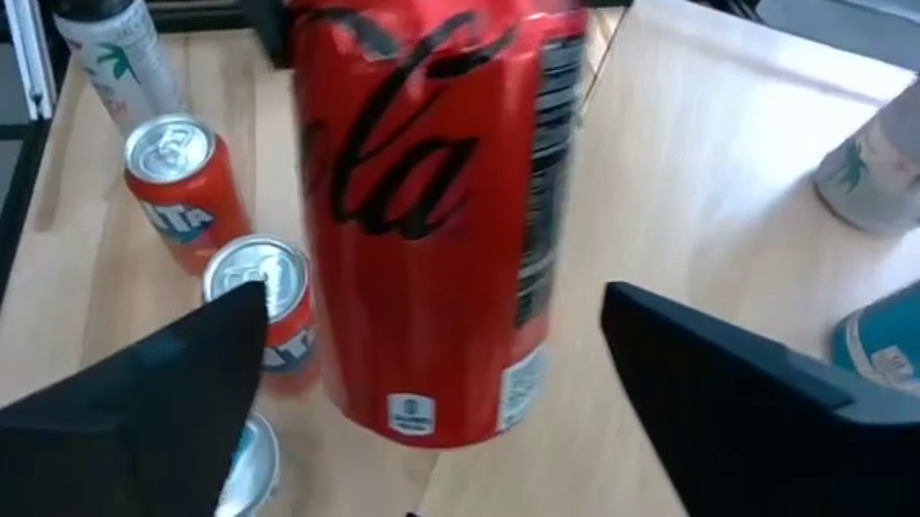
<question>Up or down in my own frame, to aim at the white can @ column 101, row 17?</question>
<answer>up</answer>
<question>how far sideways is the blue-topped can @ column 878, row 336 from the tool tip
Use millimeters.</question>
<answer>192 millimetres right</answer>
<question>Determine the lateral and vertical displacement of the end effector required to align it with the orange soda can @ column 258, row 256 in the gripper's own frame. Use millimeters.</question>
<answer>87 millimetres left, 64 millimetres down</answer>
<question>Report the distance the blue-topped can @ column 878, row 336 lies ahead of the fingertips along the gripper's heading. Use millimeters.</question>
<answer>approximately 95 millimetres</answer>
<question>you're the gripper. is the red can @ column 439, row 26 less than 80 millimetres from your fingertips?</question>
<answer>yes</answer>
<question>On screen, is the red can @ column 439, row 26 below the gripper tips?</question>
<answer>no</answer>
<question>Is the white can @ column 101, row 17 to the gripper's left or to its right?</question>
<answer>left</answer>
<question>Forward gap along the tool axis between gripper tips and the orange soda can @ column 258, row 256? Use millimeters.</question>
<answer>approximately 166 millimetres</answer>
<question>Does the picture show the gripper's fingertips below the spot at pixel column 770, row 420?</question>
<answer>no</answer>
